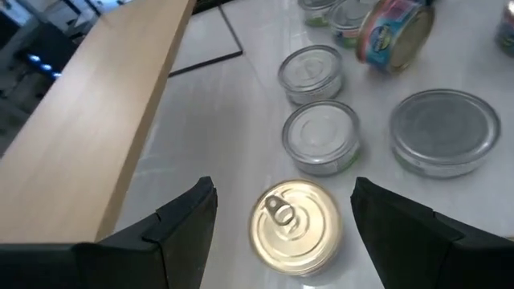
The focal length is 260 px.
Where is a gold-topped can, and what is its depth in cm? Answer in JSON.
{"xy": [295, 226], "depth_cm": 22.3}
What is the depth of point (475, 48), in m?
0.302
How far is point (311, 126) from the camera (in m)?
0.291
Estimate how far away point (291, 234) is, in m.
0.220
